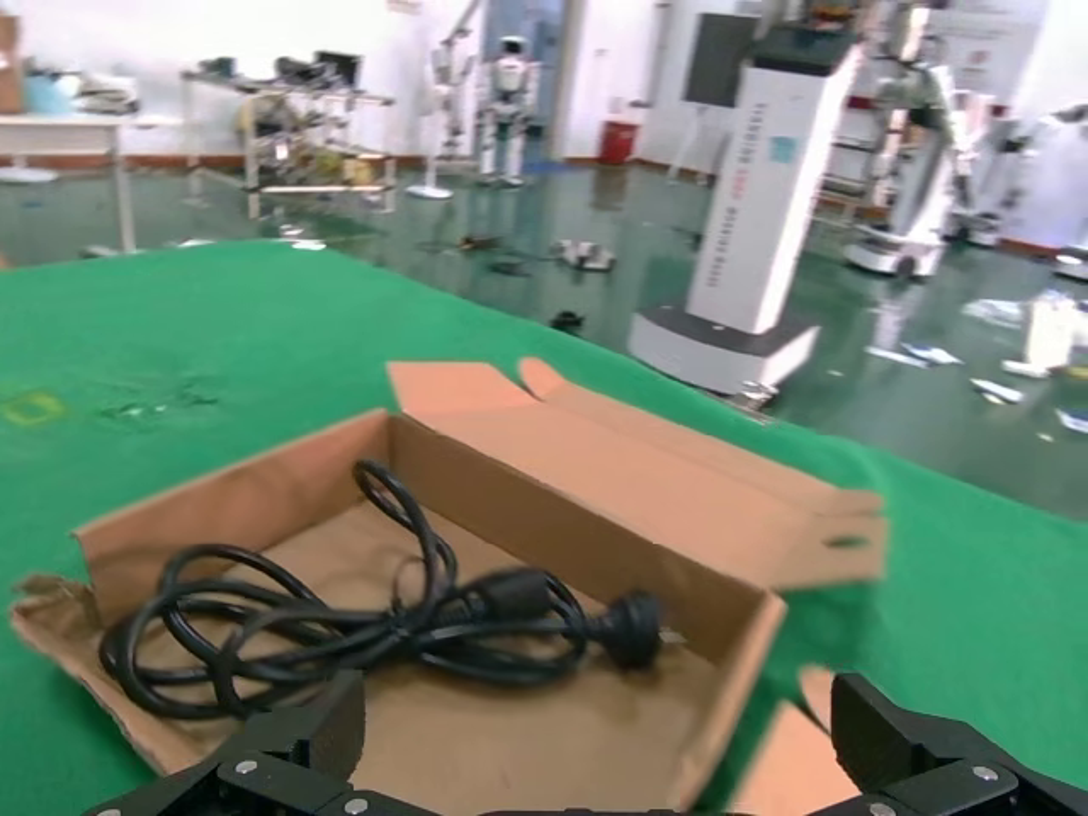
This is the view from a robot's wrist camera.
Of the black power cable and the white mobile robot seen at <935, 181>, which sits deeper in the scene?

white mobile robot

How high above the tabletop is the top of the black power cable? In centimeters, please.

4.1

